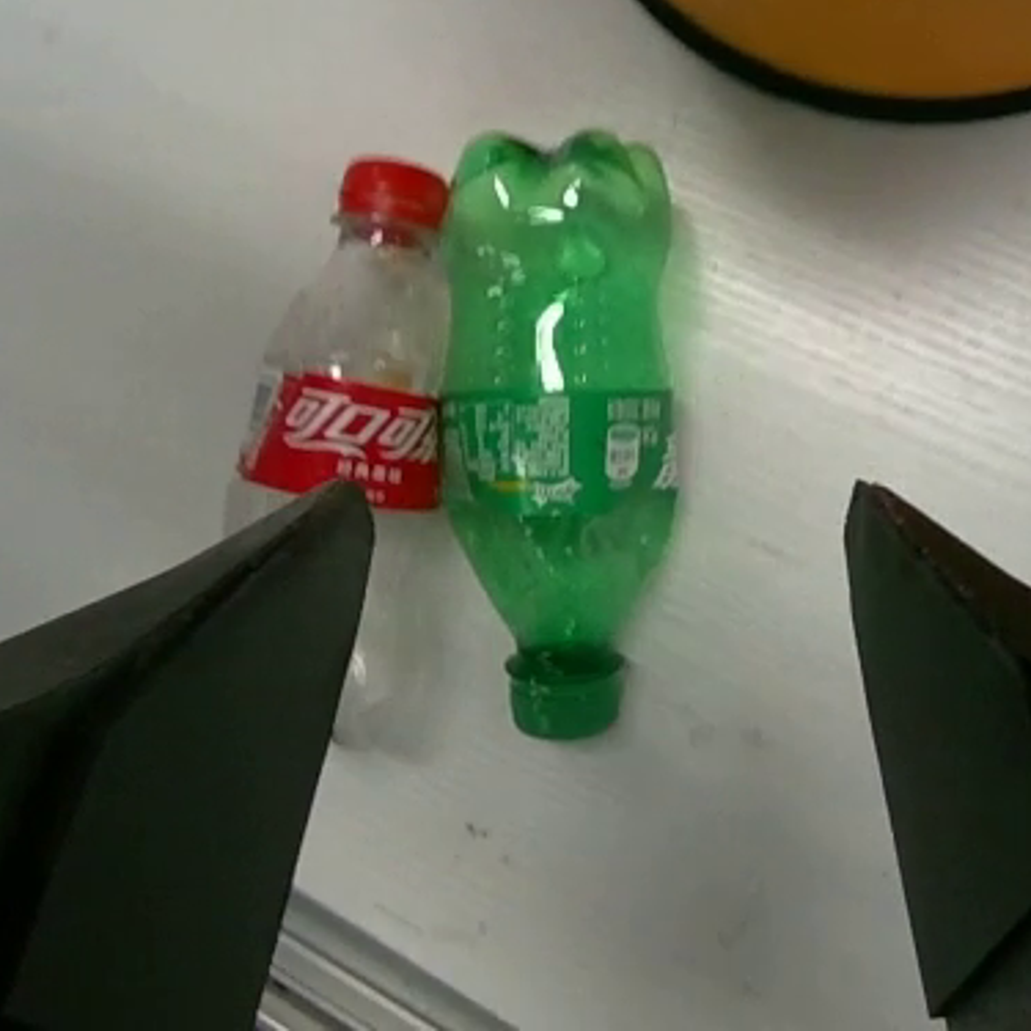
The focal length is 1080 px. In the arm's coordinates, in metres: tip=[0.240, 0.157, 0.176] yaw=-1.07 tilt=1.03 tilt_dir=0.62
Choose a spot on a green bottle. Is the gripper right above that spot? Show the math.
Green bottle: pixel (556, 400)
Spot straight below the gripper: (743, 519)
Error right in the image ≈ -0.038 m
Error up in the image ≈ 0.029 m
Image right, in the arm's axes = (cos(yaw), sin(yaw)) = (cos(-1.07), sin(-1.07)) = (0.480, -0.877)
Image up, in the arm's axes = (-sin(yaw), cos(yaw)) = (0.877, 0.480)
Move = error right × image right + error up × image up = -0.038 × (0.480, -0.877) + 0.029 × (0.877, 0.480) = (0.007, 0.047) m
New position = tip + move = (0.240, 0.157) + (0.007, 0.047) = (0.247, 0.204) m
Distance to move = √(0.007² + 0.047²) = 0.048 m
Lined up (within 0.02 m)? 0.048 ≥ 0.02, so no
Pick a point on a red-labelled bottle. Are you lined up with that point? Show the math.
Red-labelled bottle: pixel (345, 435)
Spot straight below the gripper: (743, 519)
Error right in the image ≈ -0.093 m
Error up in the image ≈ 0.020 m
Image right, in the arm's axes = (cos(yaw), sin(yaw)) = (cos(-1.07), sin(-1.07)) = (0.480, -0.877)
Image up, in the arm's axes = (-sin(yaw), cos(yaw)) = (0.877, 0.480)
Move = error right × image right + error up × image up = -0.093 × (0.480, -0.877) + 0.020 × (0.877, 0.480) = (-0.027, 0.091) m
New position = tip + move = (0.240, 0.157) + (-0.027, 0.091) = (0.213, 0.248) m
Distance to move = √((-0.027)² + 0.091²) = 0.095 m
Lined up (within 0.02 m)? 0.095 ≥ 0.02, so no
